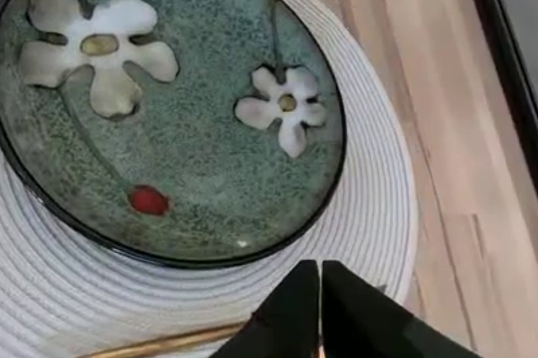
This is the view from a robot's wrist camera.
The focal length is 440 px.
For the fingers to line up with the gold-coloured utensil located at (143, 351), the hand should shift 8 cm left.
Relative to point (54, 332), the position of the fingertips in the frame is higher.
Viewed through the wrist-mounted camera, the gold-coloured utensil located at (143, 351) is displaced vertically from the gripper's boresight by 9 cm down.
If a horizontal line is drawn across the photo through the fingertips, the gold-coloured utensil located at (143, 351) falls below it.
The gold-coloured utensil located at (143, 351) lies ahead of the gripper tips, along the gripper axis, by 9 cm.
